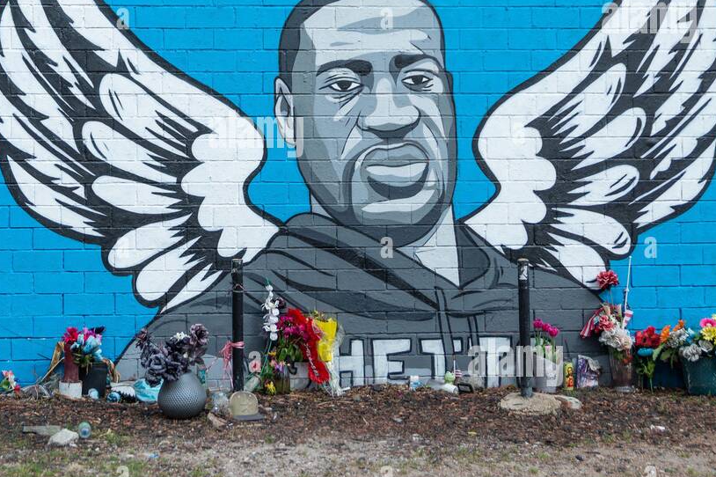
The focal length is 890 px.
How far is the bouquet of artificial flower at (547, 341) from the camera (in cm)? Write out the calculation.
Endpoints: (545, 322), (545, 358)
Real size ~ 27.2 cm
Apparent size = 358 - 322 = 36 px
Distance = focal length * real size / apparent size = 890 * 27.2 / 36 = 672.4 cm
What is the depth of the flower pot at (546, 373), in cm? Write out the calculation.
Endpoints: (539, 352), (539, 392)
Real size ~ 29.5 cm
Apparent size = 392 - 352 = 40 px
Distance = focal length * real size / apparent size = 890 * 29.5 / 40 = 656.4 cm
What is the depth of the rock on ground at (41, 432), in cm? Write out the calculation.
Endpoints: (21, 429), (60, 430)
Real size ~ 24.7 cm
Apparent size = sqrt((60 - 21)**2 + (430 - 429)**2) = 39 px
Distance = focal length * real size / apparent size = 890 * 24.7 / 39 = 563.7 cm
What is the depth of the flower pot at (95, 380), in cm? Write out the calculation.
Endpoints: (98, 362), (98, 398)
Real size ~ 26.0 cm
Apparent size = 398 - 362 = 36 px
Distance = focal length * real size / apparent size = 890 * 26.0 / 36 = 642.8 cm
